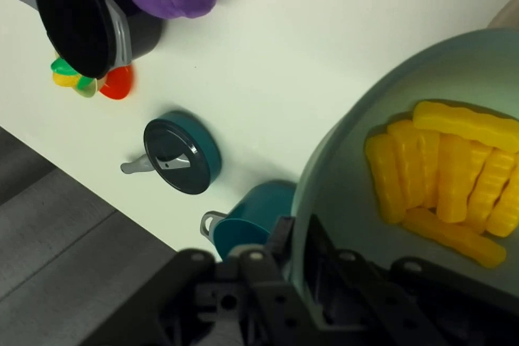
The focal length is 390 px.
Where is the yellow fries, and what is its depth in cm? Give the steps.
Pixel: (452, 177)
Opposite edges: (421, 235), (476, 111)
Span in the image = √((476 - 421)² + (235 - 111)²) = 136 px
Actual span ≈ 6.5 cm
Distance from the camera = focal length × actual span / span in the image = 390 × 6.5 / 136 = 18.6 cm
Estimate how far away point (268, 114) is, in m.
0.415
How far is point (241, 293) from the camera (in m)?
0.118
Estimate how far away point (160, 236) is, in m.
0.758
